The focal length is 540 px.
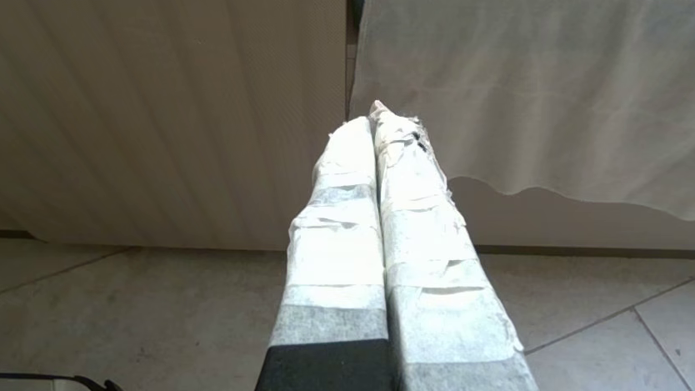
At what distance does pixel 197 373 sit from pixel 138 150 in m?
0.32

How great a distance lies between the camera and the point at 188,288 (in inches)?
28.49

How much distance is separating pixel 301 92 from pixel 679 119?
308 millimetres

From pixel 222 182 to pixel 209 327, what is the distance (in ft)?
0.80

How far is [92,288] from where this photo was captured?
2.381 feet

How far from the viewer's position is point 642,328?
701mm

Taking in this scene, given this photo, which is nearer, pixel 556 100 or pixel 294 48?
pixel 294 48

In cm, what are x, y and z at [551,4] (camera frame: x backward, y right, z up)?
(-35.6, 13.8, 12.9)

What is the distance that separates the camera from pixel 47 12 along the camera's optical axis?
34.6cm

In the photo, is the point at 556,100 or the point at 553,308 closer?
the point at 556,100

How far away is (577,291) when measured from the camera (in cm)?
71.9

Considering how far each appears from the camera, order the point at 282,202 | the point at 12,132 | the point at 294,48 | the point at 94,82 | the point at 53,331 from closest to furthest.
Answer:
the point at 294,48 < the point at 94,82 < the point at 12,132 < the point at 282,202 < the point at 53,331

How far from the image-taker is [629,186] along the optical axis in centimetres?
52.0

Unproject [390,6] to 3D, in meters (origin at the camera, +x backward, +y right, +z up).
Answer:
(-0.365, 0.030, 0.132)

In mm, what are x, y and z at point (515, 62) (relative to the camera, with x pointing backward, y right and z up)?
(-395, 125, 99)

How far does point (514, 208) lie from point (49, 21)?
49.0 cm

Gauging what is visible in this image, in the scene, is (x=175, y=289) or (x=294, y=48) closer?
(x=294, y=48)

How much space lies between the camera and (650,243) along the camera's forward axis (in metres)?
0.69

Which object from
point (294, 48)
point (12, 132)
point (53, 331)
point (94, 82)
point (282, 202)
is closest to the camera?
point (294, 48)

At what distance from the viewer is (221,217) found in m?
0.62

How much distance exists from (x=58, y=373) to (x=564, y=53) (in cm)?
67.8

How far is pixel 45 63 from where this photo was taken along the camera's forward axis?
39.1cm

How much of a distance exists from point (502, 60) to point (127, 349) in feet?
1.88
